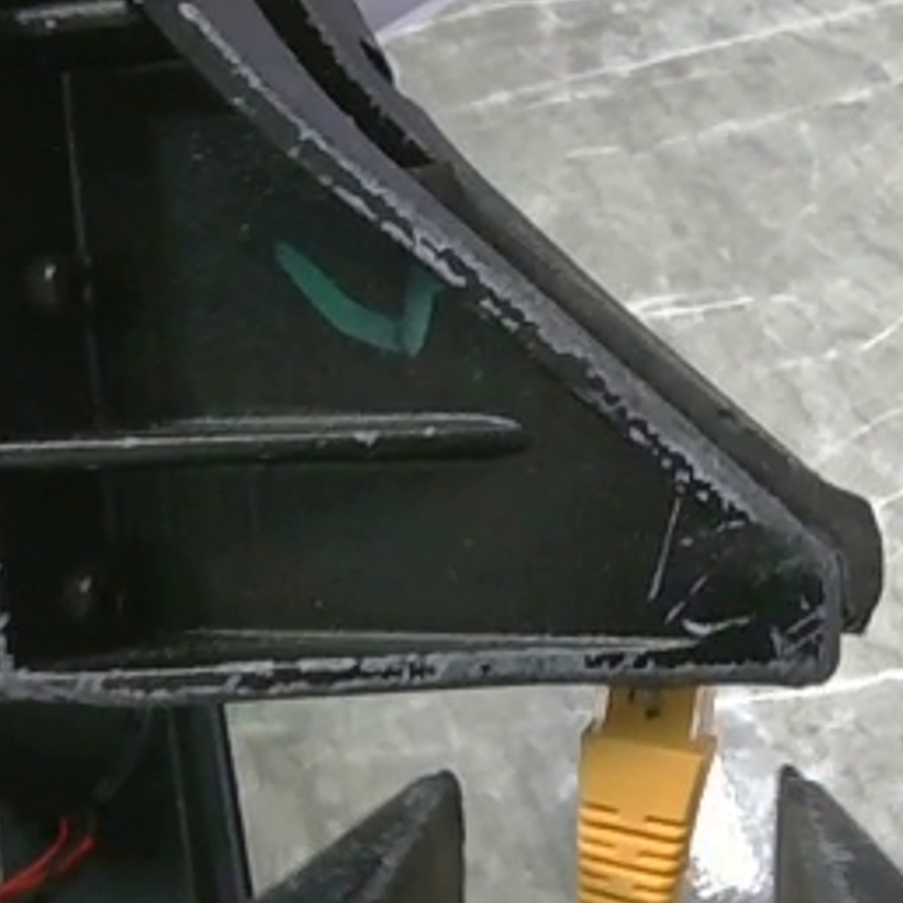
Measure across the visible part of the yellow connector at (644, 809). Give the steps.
True span ≈ 1.2 cm
Edge pixels: (579, 803), (694, 815)
Apparent span = √((694 − 579)² + (815 − 803)²) = 116 px
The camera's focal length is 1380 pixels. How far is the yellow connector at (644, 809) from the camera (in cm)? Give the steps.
Distance from the camera = focal length × true span ÷ apparent span = 1380 × 1.2 ÷ 116 = 14.3 cm
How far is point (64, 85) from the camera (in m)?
0.131
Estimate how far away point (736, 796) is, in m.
0.357
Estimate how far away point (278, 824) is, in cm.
40.9
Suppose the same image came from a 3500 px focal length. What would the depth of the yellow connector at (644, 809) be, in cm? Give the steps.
Distance from the camera = focal length × true span ÷ apparent span = 3500 × 1.2 ÷ 116 = 36.2 cm
